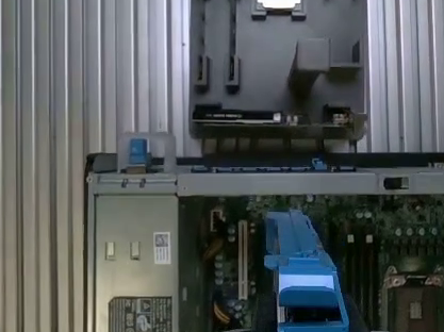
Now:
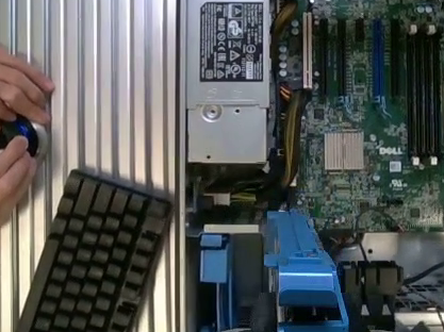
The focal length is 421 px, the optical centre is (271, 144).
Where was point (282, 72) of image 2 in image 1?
[218, 281]
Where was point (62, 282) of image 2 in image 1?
out of view
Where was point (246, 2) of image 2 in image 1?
[155, 297]
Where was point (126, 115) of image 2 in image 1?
[65, 313]
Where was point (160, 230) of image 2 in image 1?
out of view
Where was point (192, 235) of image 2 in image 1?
out of view
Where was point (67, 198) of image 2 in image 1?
out of view
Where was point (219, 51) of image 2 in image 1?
out of view
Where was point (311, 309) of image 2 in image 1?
on the gripper
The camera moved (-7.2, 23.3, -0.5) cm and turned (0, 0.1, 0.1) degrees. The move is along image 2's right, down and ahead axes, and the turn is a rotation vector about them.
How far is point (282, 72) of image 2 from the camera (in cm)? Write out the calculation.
Match in image 1: (218, 281)
Lens distortion: small
With the camera's turn undone = (218, 281) rotated by (0, -0.1, -0.1) degrees = (217, 281)
Disparity in y = 281 - 72 = 209 px
Pixels from centre = 281 - 144 = 137 px
Depth = (focal length * move down - pixels from centre * move ahead) / disparity = (421 * 23.3 - 137 * (-0.5)) / 209 = (9809.3 - (-68.5)) / 209 = 9877.8 / 209 = 47.3 cm
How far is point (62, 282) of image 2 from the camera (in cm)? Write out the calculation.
Match in image 1: out of view, so can't triangulate
Depth by eye ≈ 45.9 cm
